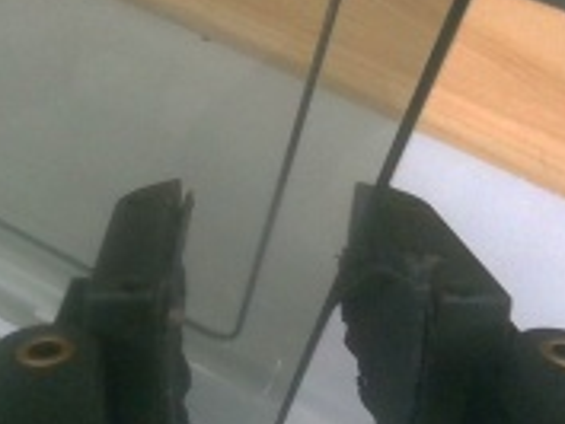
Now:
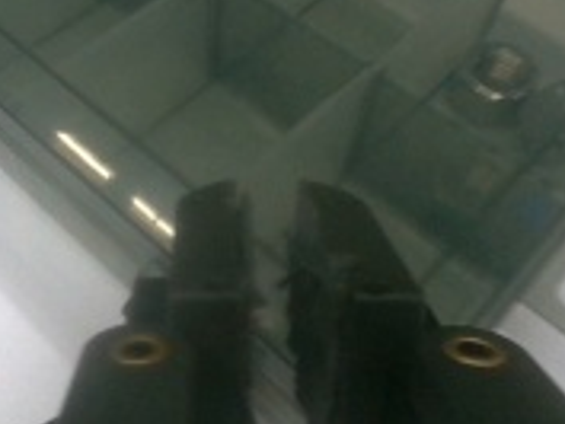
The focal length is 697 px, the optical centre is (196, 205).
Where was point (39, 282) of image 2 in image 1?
out of view
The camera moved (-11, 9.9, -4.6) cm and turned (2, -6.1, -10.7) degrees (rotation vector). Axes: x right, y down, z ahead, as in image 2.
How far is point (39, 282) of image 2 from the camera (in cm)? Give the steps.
Match in image 1: out of view, so can't triangulate
Depth by eye ≈ 16.9 cm
